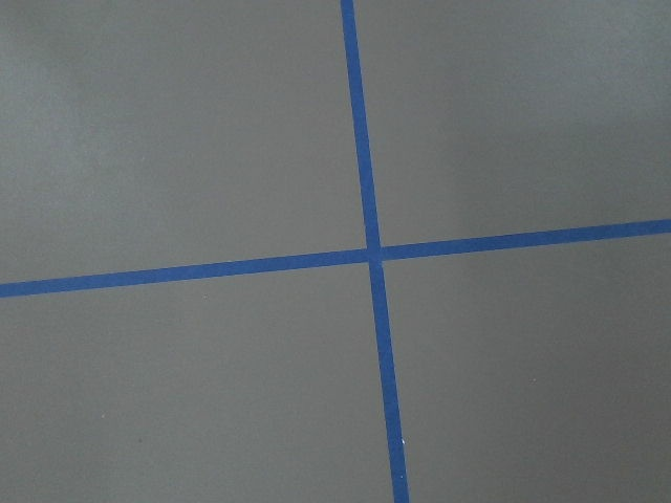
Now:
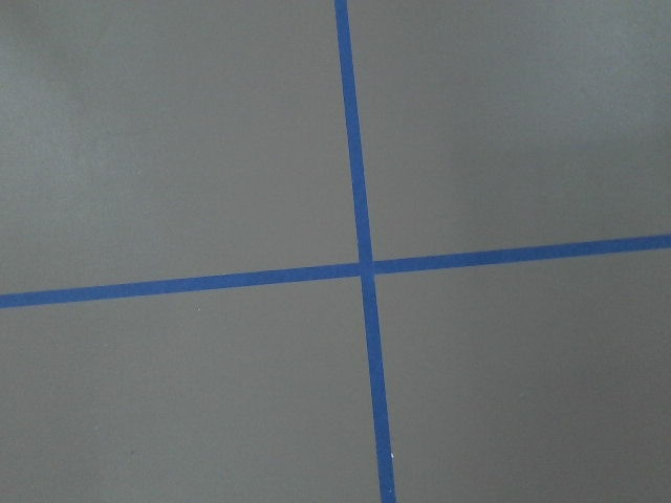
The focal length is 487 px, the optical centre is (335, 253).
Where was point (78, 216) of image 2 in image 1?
[81, 204]
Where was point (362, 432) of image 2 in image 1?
[371, 419]
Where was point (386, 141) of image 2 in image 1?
[393, 126]
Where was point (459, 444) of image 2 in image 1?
[470, 431]
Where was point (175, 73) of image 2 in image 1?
[178, 58]
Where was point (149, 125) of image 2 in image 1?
[152, 111]
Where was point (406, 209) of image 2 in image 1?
[414, 194]
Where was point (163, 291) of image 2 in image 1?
[168, 280]
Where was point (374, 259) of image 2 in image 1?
[382, 245]
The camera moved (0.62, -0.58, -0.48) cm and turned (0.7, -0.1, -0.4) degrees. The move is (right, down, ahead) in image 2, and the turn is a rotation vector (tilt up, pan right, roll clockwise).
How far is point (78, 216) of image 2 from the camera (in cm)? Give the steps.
Same point in image 1: (81, 204)
Lens distortion: small
Without the rotation = (81, 204) rotated by (-0.7, 0.1, 0.4) degrees = (83, 208)
Parallax in y = 208 - 216 = -8 px, too small to triangulate
Estimated depth: about 37.4 cm
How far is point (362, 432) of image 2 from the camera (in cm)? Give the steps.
Same point in image 1: (371, 419)
Lens distortion: small
Without the rotation = (371, 419) rotated by (-0.7, 0.1, 0.4) degrees = (371, 426)
Parallax in x = 371 - 362 = 9 px, too small to triangulate
Estimated depth: about 34.1 cm
